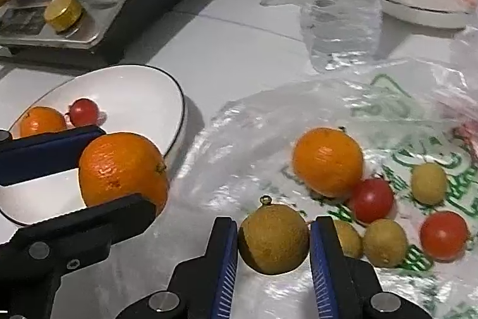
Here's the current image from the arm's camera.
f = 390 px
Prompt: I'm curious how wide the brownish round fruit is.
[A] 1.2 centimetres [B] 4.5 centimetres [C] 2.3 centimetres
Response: C

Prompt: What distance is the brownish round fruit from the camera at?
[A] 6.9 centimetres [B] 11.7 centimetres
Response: B

